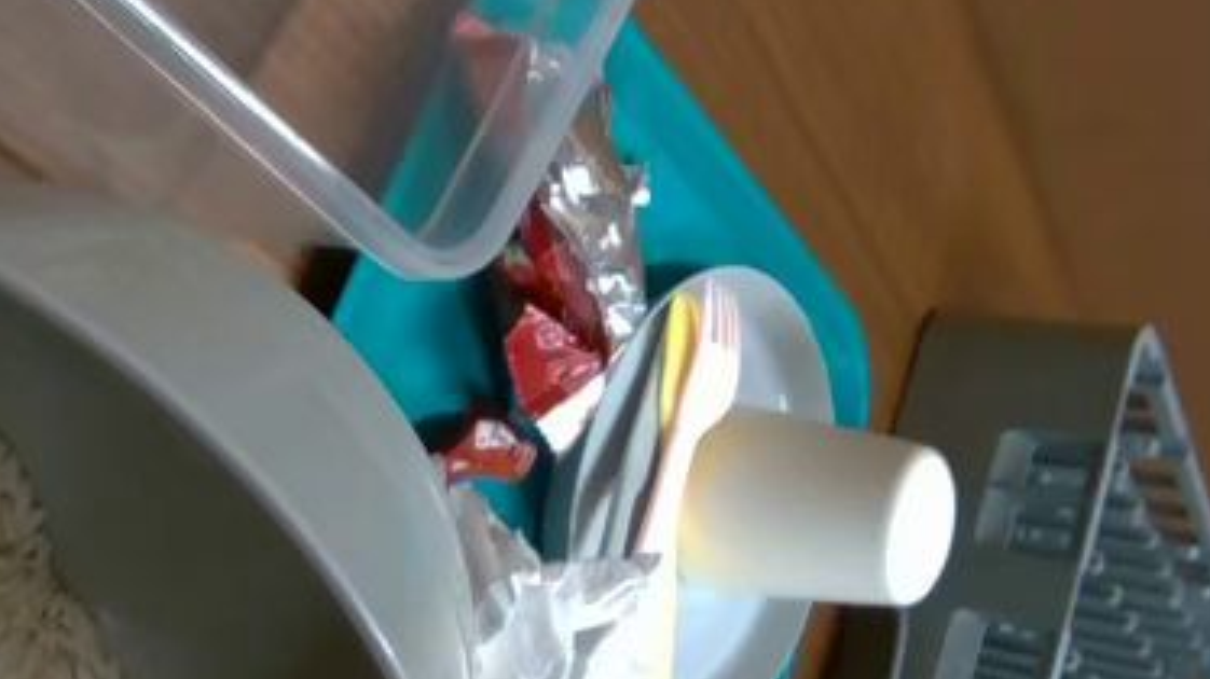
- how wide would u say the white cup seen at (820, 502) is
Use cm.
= 6.2
